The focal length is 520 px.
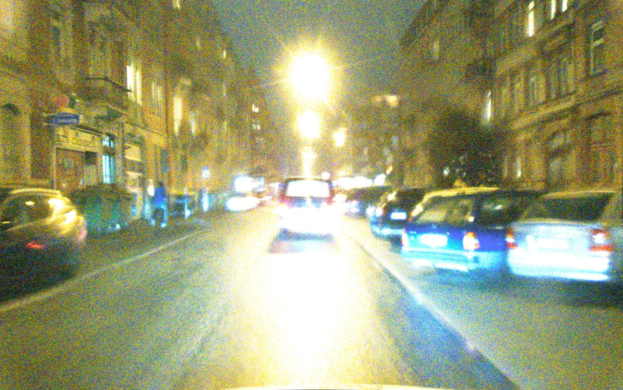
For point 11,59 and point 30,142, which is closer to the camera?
point 11,59

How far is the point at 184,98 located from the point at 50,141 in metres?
18.5

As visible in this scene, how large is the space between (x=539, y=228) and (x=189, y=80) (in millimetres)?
28322

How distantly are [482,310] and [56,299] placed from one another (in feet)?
19.1

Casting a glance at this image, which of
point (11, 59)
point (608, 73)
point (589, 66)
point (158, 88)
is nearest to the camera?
point (11, 59)

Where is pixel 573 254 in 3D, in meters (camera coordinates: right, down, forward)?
(3.30, 0.77, 6.74)

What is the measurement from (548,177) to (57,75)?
72.1ft

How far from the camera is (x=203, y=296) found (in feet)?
24.8

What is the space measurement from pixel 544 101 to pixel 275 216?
16.3m

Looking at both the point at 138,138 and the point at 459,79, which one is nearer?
the point at 138,138

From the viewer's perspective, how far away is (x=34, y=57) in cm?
1549

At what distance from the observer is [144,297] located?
745 cm

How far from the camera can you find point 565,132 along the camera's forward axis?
80.9 feet

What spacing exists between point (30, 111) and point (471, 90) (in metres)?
27.7

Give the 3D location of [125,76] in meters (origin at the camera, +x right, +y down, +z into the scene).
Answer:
(-8.42, -4.82, 23.09)

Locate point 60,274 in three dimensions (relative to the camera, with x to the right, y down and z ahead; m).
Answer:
(-4.27, 1.31, 8.73)

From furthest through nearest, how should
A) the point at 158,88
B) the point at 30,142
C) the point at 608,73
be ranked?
the point at 158,88 > the point at 608,73 > the point at 30,142

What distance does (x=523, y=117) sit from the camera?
1137 inches

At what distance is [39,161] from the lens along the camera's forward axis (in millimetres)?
15790

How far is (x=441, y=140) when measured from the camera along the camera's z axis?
31.8m

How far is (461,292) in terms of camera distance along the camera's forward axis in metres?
7.77

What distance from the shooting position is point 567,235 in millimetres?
6843

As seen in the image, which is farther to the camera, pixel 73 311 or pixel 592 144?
pixel 592 144
